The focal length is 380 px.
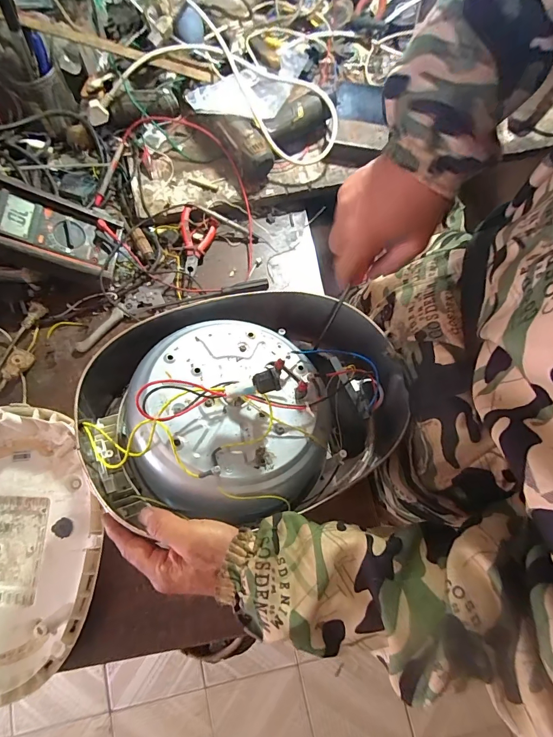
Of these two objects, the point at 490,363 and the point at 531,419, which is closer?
the point at 531,419

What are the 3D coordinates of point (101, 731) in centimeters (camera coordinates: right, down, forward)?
(-49.9, 103.4, 94.5)

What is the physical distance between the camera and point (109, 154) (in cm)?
68.3

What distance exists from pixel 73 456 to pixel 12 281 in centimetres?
30.4

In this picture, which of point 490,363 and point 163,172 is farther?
point 163,172

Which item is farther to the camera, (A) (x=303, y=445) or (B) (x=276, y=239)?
(B) (x=276, y=239)

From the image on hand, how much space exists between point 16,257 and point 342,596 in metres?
0.605

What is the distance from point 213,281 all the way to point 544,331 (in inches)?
19.26

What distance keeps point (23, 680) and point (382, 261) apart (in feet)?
1.987

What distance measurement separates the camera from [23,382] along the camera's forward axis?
0.551 m

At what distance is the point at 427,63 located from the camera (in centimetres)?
29.5

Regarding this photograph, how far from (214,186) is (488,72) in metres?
0.464

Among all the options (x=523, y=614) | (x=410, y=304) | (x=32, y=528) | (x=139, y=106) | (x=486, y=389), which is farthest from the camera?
(x=139, y=106)

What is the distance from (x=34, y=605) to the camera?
0.433 meters

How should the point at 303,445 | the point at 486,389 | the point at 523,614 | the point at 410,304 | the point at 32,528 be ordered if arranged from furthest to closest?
the point at 32,528 > the point at 410,304 > the point at 303,445 > the point at 486,389 > the point at 523,614

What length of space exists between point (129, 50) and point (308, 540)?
0.794 metres

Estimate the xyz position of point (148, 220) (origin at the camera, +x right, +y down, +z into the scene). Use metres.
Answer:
(-0.211, -0.234, 0.629)

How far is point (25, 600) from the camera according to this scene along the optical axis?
17.23 inches

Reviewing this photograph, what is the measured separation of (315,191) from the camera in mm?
682

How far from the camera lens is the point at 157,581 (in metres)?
0.293

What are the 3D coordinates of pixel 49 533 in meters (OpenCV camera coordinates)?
(-0.299, 0.218, 0.458)

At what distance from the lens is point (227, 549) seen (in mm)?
287

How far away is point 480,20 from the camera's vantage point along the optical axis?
27.6cm
